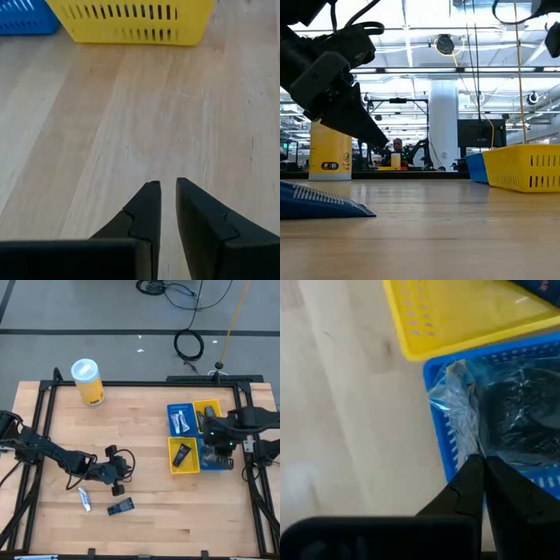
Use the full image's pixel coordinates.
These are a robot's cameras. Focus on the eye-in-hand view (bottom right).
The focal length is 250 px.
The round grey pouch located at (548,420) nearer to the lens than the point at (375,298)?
yes
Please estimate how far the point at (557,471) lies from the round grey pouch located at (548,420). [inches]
1.6 in
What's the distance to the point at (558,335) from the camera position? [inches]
5.7 in
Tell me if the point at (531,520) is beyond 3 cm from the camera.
yes
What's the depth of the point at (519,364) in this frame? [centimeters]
16.4 cm
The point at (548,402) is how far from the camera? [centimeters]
16.1 cm
